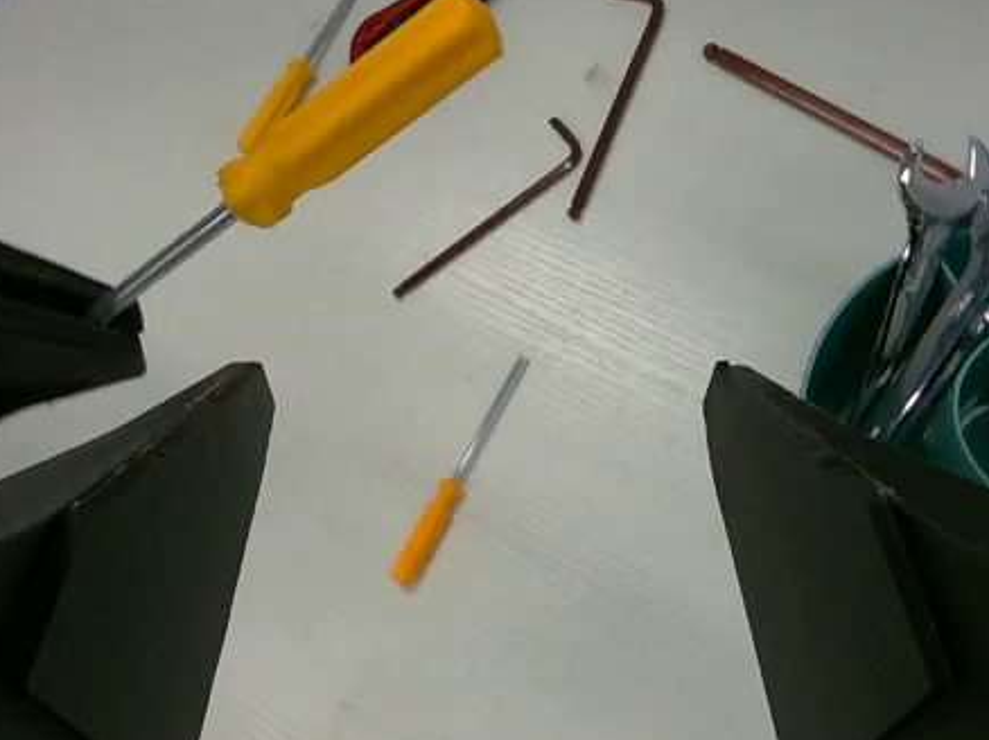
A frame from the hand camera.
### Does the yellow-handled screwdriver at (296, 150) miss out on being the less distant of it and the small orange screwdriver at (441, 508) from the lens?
no

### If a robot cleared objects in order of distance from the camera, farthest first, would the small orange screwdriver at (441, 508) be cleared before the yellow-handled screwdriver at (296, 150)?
yes

